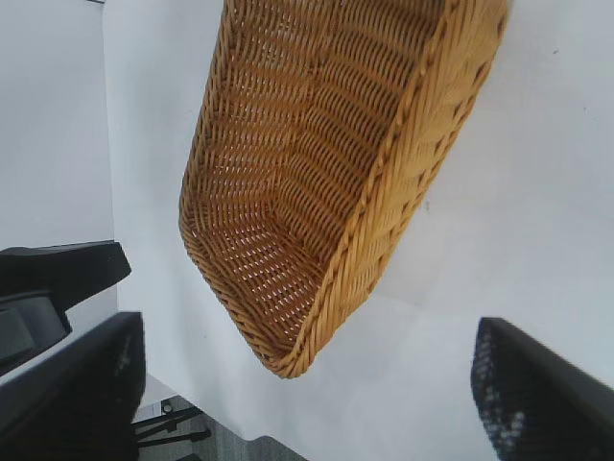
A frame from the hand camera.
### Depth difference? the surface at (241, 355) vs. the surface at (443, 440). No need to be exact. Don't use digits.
Eighteen centimetres.

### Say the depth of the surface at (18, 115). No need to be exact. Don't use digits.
Seventy centimetres.

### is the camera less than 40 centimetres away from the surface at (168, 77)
No.

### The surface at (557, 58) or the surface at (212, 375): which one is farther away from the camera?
The surface at (212, 375).

